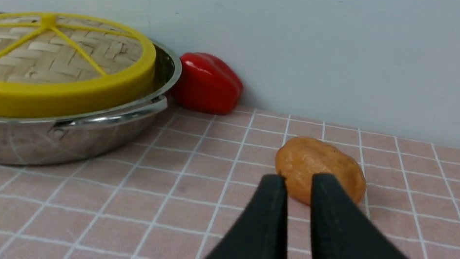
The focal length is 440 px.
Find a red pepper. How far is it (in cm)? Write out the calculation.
Position in the image: (206, 83)
Endpoints: (201, 111), (216, 57)
Apparent size = √((216 − 201)² + (111 − 57)²) = 56 px
Physical size ≈ 7.4 cm
Distance = focal length × physical size ÷ apparent size = 440 × 7.4 ÷ 56 = 58.1 cm
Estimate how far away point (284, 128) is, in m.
0.575
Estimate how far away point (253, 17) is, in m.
0.565
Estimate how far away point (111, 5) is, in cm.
59.5
